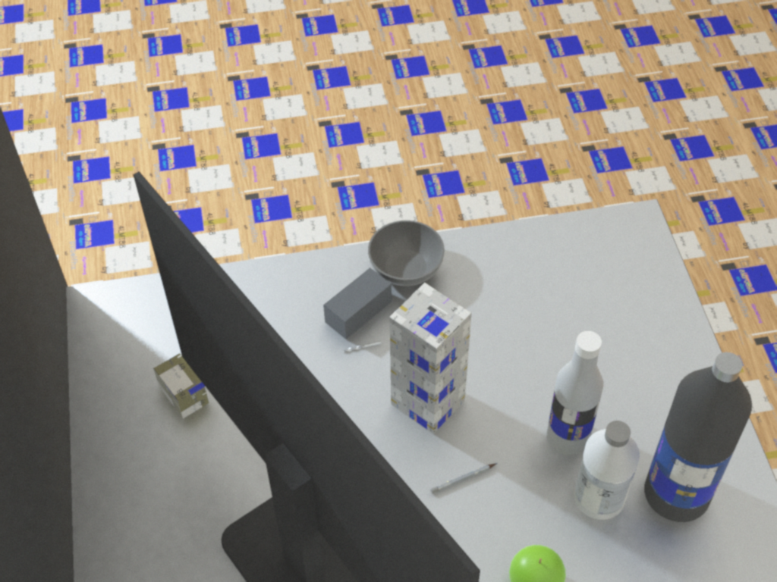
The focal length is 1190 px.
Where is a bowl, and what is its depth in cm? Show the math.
Position in the image: (406, 252)
Endpoints: (368, 252), (444, 252)
Apparent size = 444 − 368 = 76 px
True size ≈ 11.4 cm
Distance = focal length × true size ÷ apparent size = 1190 × 11.4 ÷ 76 = 178.5 cm
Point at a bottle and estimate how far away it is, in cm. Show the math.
Position in the image: (576, 398)
Endpoints: (555, 387), (599, 398)
Apparent size = √((599 − 555)² + (398 − 387)²) = 45 px
True size ≈ 5.7 cm
Distance = focal length × true size ÷ apparent size = 1190 × 5.7 ÷ 45 = 150.7 cm
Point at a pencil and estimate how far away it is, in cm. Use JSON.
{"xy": [461, 478], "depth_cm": 158.6}
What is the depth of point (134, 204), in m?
2.88
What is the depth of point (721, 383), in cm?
133.7
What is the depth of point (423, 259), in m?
1.81
